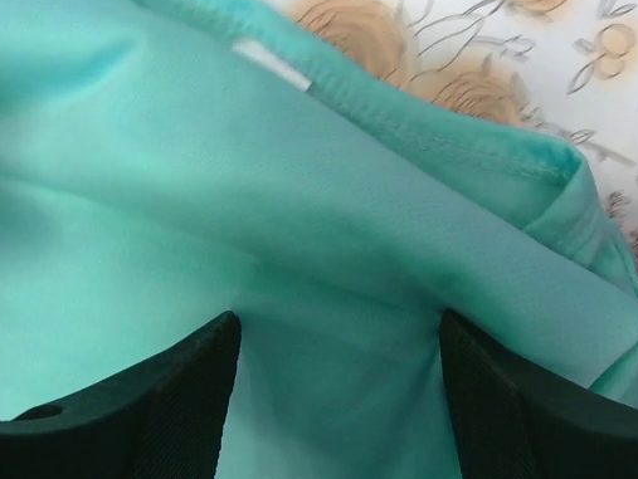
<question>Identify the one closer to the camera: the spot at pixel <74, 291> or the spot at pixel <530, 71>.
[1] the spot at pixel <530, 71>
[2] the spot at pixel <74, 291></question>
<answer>1</answer>
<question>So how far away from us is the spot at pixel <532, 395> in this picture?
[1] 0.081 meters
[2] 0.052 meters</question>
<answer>1</answer>
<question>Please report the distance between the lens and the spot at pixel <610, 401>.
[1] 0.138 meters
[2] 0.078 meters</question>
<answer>2</answer>
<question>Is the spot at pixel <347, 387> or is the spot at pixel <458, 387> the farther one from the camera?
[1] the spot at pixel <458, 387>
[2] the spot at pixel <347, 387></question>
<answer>2</answer>
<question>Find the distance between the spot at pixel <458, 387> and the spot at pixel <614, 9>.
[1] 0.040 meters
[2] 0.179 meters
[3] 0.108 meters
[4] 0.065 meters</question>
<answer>3</answer>
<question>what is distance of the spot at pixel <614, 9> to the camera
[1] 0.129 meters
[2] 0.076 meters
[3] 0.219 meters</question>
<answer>1</answer>
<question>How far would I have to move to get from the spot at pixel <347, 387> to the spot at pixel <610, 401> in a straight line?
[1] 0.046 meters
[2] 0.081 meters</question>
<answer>2</answer>
